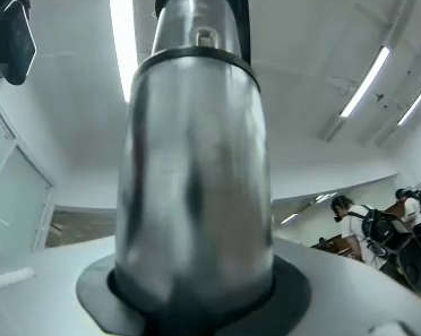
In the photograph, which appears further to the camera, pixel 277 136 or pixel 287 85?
pixel 277 136

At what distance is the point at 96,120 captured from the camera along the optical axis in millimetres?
2364

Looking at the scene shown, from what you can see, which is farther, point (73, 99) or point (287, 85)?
point (287, 85)

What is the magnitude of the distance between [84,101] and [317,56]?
3821 mm

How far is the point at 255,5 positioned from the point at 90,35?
2.070 m

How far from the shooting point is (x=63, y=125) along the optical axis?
1.867 meters

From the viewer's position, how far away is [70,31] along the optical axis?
47.72 inches

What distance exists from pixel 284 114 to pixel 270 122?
344 mm

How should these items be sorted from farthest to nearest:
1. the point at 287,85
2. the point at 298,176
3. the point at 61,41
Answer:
the point at 298,176 > the point at 287,85 > the point at 61,41

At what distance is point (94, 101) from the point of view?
6.869ft

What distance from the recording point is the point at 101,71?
176.2cm

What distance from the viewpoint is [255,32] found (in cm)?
183.3

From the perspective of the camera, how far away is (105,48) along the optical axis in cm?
152.2

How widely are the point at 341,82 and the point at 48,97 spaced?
4.851 meters

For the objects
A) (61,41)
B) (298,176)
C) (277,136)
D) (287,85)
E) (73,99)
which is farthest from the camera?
(277,136)

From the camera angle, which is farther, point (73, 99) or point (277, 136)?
point (277, 136)

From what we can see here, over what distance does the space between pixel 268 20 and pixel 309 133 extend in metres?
2.912

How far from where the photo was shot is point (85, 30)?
4.171 feet

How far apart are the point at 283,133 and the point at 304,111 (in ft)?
2.252

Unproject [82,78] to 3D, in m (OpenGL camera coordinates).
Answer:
(-1.755, 1.192, -1.753)

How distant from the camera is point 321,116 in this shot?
3.427 metres

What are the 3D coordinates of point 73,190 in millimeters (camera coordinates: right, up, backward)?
(-1915, -377, -1968)

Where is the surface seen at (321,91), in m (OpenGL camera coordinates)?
(2.232, 1.441, -2.816)
